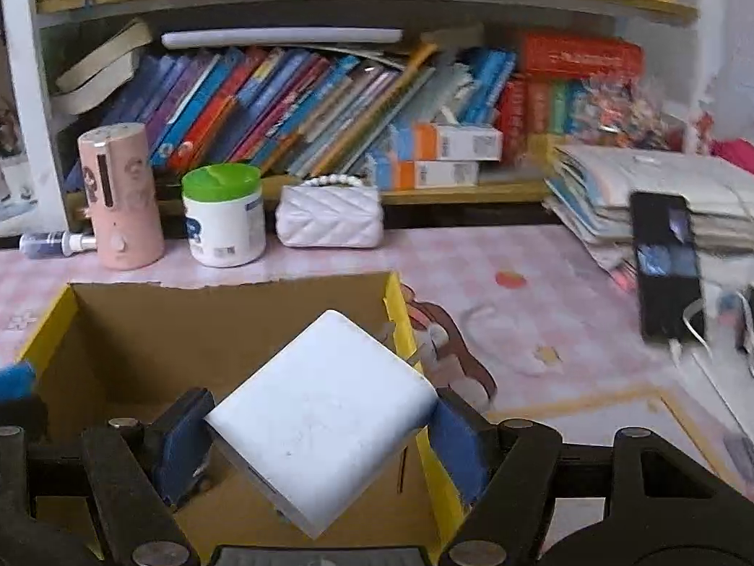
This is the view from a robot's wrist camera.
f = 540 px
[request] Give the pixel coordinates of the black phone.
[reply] (663, 267)
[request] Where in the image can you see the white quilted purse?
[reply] (331, 220)
